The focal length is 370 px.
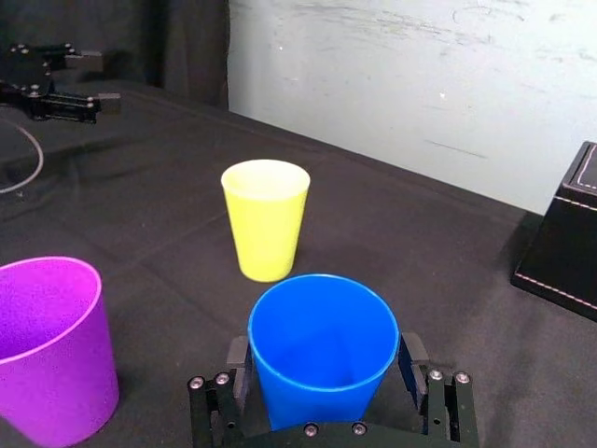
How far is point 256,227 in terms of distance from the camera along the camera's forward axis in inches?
10.15

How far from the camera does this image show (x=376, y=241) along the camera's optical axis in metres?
0.351

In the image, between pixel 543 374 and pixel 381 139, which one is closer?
pixel 543 374

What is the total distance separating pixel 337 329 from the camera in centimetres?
19.6

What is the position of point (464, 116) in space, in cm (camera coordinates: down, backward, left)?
(-20.5, -65.8, -29.1)

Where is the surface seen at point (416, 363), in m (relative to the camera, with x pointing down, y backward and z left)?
(0.058, -0.159, -0.050)

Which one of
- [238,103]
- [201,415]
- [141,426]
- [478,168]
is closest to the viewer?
[201,415]

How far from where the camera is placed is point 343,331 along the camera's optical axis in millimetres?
194

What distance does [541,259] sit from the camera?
0.284m

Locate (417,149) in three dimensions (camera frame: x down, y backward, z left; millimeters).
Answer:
(-162, -740, -233)

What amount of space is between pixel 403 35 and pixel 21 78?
0.602m

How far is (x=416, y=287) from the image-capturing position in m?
0.301

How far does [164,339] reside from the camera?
0.802 feet

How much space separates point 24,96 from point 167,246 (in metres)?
0.176

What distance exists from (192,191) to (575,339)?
14.69 inches

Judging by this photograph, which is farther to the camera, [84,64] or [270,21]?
[270,21]

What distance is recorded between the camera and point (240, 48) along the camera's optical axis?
94.2 centimetres

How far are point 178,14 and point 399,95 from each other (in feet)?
1.681

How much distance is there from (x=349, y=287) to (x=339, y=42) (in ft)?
2.345

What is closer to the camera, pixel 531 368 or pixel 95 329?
pixel 95 329

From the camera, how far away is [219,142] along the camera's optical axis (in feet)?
1.749

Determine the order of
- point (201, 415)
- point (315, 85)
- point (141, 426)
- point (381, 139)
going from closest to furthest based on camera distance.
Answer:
point (201, 415), point (141, 426), point (381, 139), point (315, 85)

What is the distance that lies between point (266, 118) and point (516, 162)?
61.1 cm
